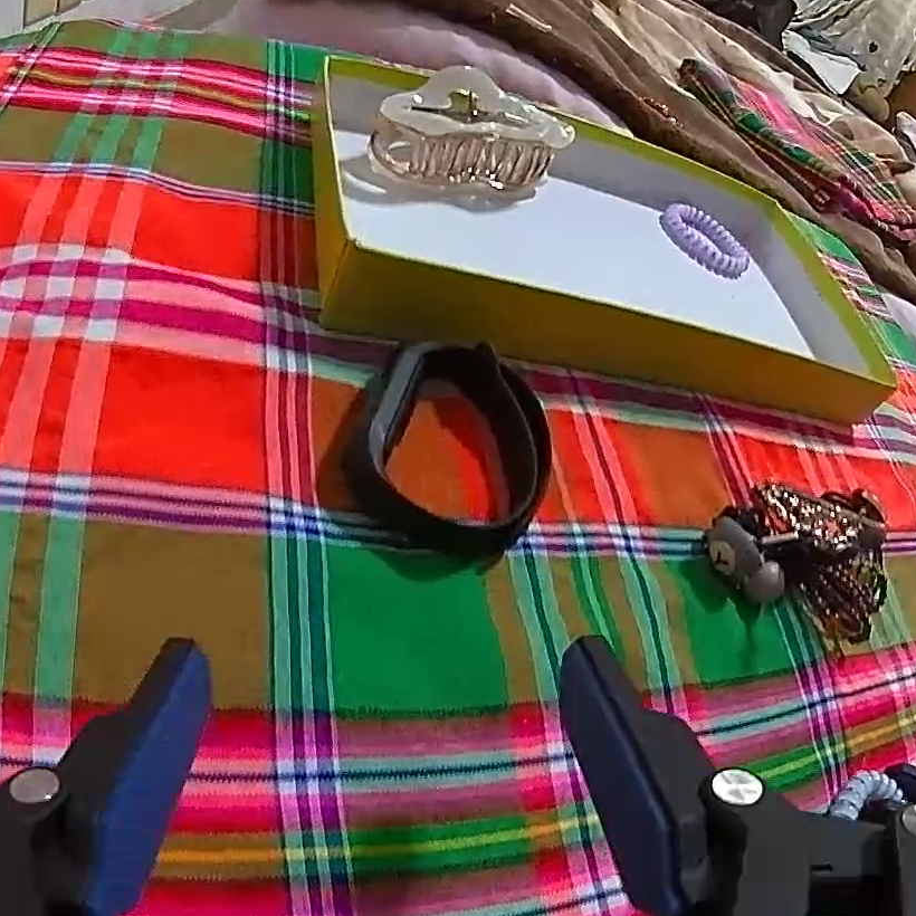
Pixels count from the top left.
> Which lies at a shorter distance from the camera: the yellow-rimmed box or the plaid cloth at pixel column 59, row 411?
The plaid cloth.
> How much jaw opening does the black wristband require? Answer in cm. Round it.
Approximately 5 cm.
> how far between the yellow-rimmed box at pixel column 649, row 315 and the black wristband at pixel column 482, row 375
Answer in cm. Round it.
Approximately 6 cm.
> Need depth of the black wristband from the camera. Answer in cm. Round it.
Approximately 20 cm.
